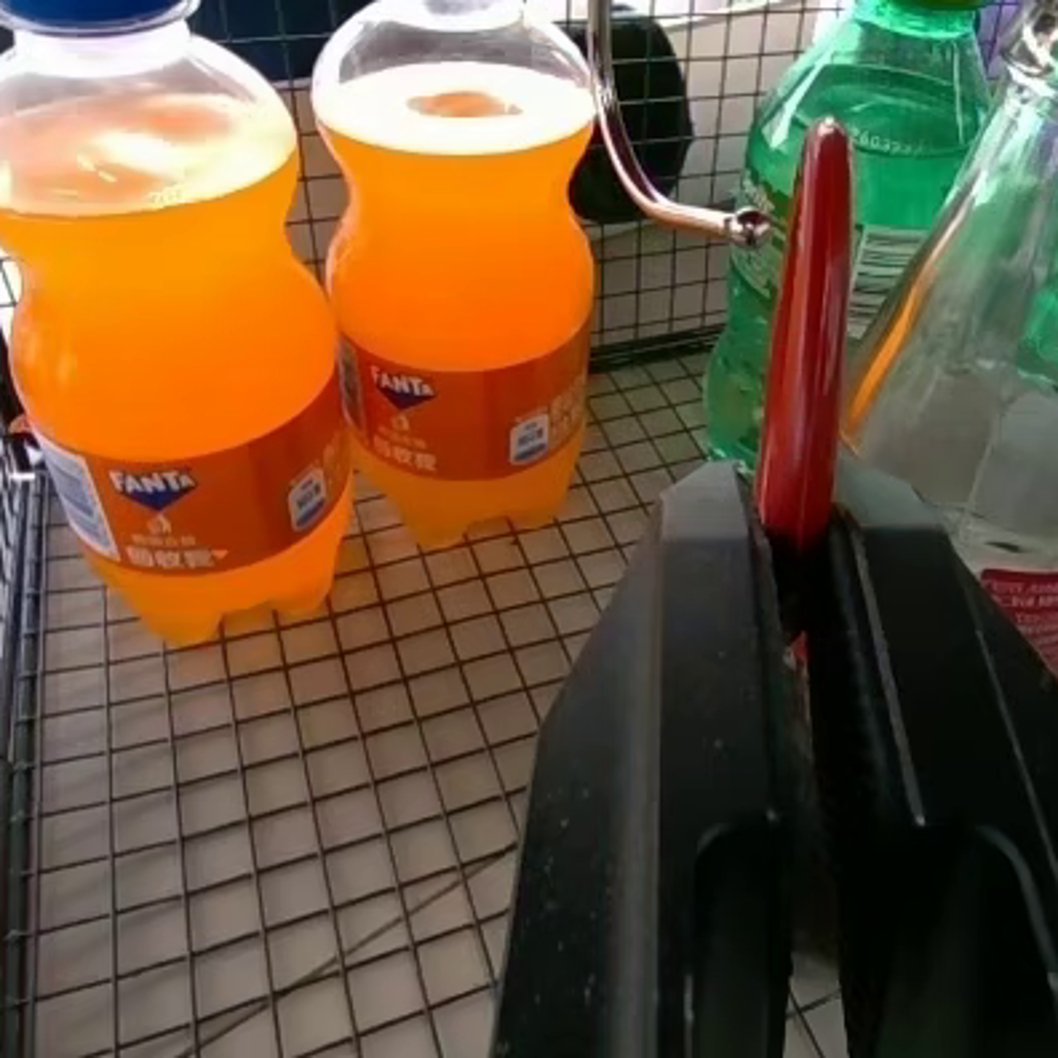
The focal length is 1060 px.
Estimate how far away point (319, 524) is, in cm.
25.6
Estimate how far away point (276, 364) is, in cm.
22.6
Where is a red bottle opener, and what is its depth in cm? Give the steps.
Location: (802, 324)
Edge pixels: (788, 542), (836, 120)
Span in the image = sqrt((836 - 788)**2 + (542 - 120)**2) = 425 px
Physical span ~ 3.3 cm
Distance from the camera = focal length * physical span / span in the image = 1060 * 3.3 / 425 = 8.2 cm
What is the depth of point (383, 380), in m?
0.253
